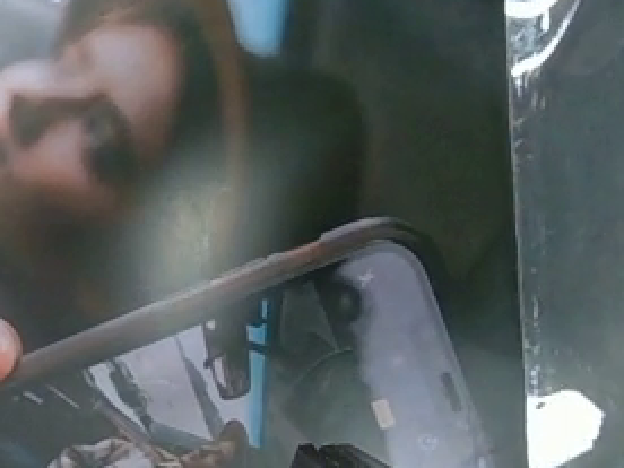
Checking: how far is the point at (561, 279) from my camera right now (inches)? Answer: I'd estimate 7.3 inches.
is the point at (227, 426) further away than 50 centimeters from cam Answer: No.
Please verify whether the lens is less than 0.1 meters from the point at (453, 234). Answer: No.
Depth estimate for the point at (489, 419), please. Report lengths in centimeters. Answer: Estimated at 19.2 centimeters.
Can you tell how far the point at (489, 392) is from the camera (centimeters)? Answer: It's 19.0 centimeters away.
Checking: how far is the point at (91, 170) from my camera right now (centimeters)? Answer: 18.5 centimeters.
